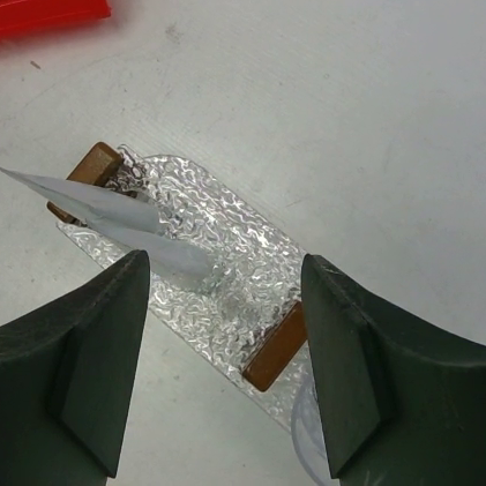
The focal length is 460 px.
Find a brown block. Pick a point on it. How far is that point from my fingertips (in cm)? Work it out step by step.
Where the fingertips would meet: pixel (223, 264), depth ≈ 14.9 cm
Brown block: pixel (284, 341), depth ≈ 27.9 cm
Forward = object depth − fingertip depth = 27.9 − 14.9 = 13.0 cm
Right of the fingertips ≈ 3.5 cm
Down from the fingertips ≈ 6.4 cm
Total distance = √(forward² + right² + down²) = √(13.0² + 3.5² + 6.4²) = 14.9 cm
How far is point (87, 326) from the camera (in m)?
0.088
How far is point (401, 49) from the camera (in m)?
0.384
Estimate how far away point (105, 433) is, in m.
0.102
